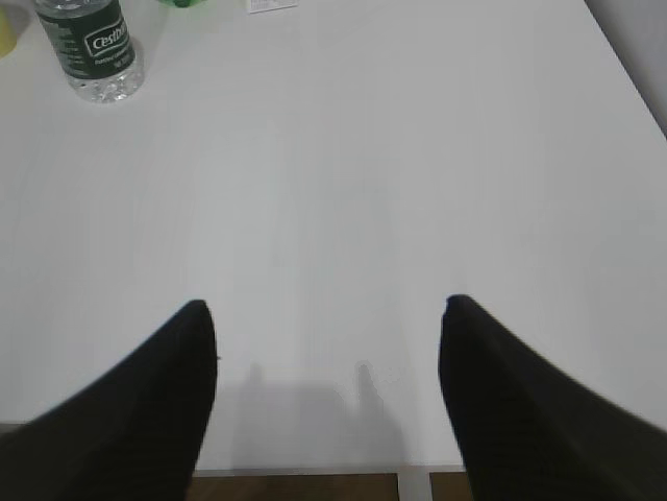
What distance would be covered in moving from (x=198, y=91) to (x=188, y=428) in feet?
1.22

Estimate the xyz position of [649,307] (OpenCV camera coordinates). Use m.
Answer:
(0.195, 0.047, 0.320)

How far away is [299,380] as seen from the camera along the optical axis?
0.29 metres

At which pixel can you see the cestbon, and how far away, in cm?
(89, 50), 37.6 cm

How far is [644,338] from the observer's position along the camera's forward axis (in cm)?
30.9

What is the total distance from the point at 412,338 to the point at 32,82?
14.74 inches

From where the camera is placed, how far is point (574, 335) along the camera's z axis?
1.014 ft

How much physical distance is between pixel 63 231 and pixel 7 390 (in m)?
0.11

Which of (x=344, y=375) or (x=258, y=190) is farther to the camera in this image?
(x=258, y=190)

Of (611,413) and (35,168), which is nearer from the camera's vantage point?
(611,413)

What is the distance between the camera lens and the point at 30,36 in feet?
1.53

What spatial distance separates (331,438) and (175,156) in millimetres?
234

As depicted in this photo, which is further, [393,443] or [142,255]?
[142,255]

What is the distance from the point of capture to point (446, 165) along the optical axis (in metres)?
0.39

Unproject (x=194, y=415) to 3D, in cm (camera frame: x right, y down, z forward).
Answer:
(-2.9, 3.7, 10.4)

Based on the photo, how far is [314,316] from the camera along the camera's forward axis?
12.31 inches

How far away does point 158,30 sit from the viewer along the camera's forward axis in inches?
18.75

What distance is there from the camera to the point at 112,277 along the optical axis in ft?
1.07
